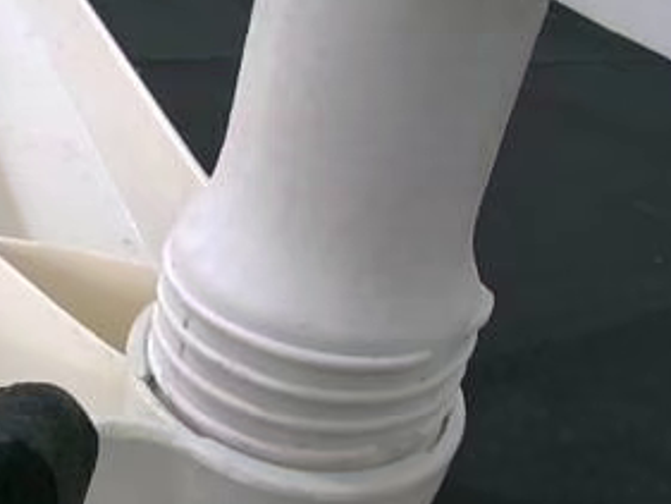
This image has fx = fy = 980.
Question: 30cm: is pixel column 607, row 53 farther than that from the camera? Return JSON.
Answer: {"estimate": true}

